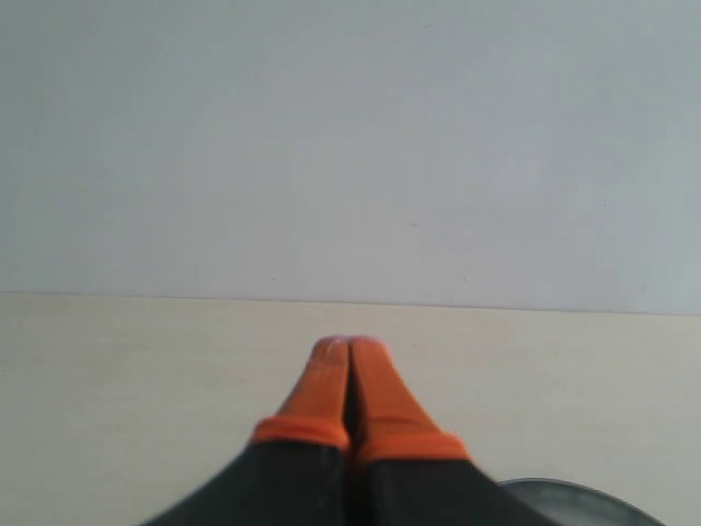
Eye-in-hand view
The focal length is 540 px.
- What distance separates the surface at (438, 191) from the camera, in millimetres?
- It's about 631 millimetres away.
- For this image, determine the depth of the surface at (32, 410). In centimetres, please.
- Depth: 51.9 centimetres.
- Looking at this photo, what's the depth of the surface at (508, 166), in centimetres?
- Depth: 62.0 centimetres.
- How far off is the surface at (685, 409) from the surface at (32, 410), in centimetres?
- Roughly 67.4 centimetres.
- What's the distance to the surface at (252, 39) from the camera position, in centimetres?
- 53.5 centimetres, roughly.
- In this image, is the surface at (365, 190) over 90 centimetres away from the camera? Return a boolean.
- False
